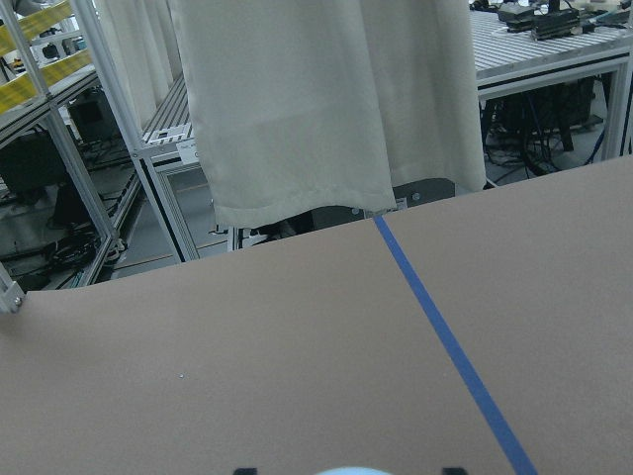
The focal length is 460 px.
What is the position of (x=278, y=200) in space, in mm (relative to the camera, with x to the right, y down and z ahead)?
(-90, -92, 1086)

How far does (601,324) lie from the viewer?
31.2 cm

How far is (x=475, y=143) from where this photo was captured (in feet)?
3.32

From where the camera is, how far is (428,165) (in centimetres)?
110.2

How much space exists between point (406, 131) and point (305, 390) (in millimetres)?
843

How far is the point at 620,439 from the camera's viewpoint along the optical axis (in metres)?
0.24

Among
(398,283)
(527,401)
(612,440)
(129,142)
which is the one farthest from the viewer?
(129,142)

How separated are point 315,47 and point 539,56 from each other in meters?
0.51

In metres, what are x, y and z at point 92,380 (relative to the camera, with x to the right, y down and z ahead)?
(-0.180, 0.113, 0.369)

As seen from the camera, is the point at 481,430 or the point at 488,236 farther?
the point at 488,236

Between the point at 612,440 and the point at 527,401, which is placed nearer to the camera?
the point at 612,440

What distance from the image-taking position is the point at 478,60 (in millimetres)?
1099

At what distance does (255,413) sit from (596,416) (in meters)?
0.21

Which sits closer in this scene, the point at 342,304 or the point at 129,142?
the point at 342,304

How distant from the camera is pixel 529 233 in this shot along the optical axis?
41.7 centimetres

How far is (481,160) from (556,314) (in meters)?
0.77

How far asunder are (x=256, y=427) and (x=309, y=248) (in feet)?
0.69

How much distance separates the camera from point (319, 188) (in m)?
1.09

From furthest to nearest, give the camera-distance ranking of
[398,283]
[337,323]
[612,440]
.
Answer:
[398,283], [337,323], [612,440]

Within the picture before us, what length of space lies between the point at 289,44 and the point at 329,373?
0.78 m

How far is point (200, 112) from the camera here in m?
0.96

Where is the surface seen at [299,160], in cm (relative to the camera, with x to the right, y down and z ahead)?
(-4.0, -18.0, 105.1)

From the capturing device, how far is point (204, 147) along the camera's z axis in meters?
1.00
